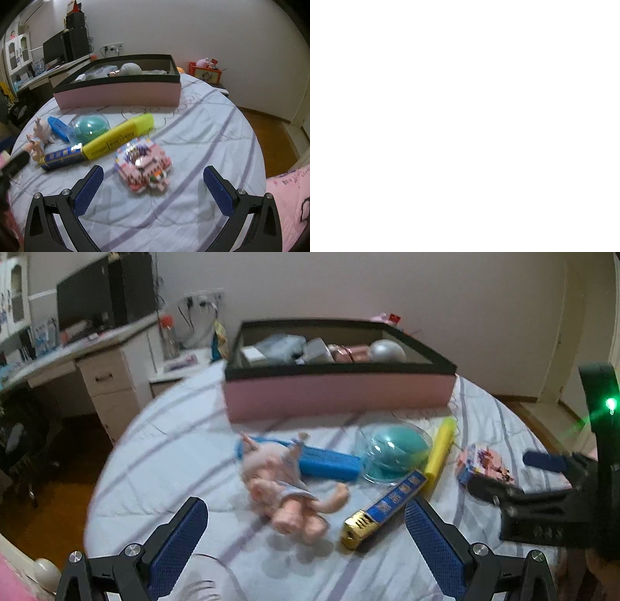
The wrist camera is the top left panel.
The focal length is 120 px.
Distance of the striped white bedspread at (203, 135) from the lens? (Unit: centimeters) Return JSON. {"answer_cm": 15.7}
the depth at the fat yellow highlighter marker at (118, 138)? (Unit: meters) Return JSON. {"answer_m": 0.143}
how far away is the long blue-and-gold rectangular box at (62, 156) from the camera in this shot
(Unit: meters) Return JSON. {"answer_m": 0.117}
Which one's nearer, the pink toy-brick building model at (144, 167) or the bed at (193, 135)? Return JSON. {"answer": "pink toy-brick building model"}
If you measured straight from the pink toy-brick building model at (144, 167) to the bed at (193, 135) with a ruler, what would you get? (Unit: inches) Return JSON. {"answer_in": 3.4}
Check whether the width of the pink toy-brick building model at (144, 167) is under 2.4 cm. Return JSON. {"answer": false}
